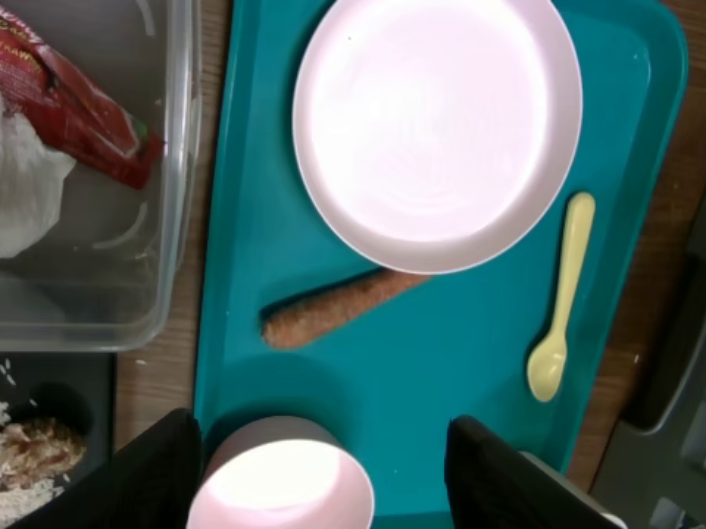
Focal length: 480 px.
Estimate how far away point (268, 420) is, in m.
0.32
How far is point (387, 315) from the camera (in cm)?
33.3
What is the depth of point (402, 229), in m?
0.31
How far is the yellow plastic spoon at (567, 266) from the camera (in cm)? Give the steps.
Real size ≈ 16.0 cm
Edges: (538, 399), (584, 192)
Size in pixels = √((584 − 538)² + (399 − 192)²) = 212 px
Depth = focal length × real size ÷ size in pixels = 480 × 16.0 ÷ 212 = 36.2 cm
